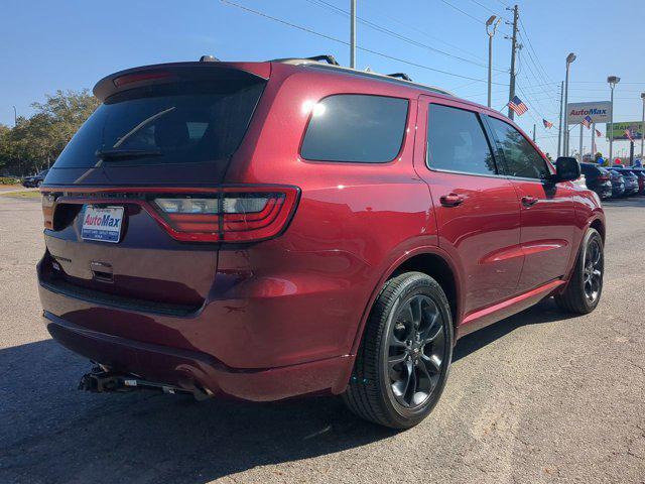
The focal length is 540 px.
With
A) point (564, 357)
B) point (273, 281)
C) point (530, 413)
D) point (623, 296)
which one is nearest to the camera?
point (273, 281)

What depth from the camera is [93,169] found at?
2.72m

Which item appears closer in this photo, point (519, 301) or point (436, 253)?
point (436, 253)

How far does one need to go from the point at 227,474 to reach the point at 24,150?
69920 mm

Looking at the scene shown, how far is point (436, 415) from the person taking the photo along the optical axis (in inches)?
125

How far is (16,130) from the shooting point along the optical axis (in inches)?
2488

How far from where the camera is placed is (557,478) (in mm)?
2521

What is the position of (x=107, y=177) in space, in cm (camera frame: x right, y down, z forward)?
(-103, -31, 261)

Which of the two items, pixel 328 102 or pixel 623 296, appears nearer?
pixel 328 102

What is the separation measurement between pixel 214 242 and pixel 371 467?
1.34 m

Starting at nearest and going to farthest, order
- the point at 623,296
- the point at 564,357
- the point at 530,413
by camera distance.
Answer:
the point at 530,413 → the point at 564,357 → the point at 623,296

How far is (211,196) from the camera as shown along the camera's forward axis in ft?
7.40

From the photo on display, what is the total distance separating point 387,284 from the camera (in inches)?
109

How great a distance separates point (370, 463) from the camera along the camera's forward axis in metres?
2.66

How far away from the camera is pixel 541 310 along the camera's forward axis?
5.56 m

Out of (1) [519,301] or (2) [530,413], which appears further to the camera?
(1) [519,301]

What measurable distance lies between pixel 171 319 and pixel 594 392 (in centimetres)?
272

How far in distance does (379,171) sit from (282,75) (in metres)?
0.69

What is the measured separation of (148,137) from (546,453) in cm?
252

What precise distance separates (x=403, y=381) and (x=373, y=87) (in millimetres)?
1621

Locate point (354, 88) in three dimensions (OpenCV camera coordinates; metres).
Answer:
(0.17, -0.81, 2.85)

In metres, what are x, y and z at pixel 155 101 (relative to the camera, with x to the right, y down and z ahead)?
(-0.84, -0.71, 2.73)

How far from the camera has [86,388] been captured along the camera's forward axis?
2625 millimetres
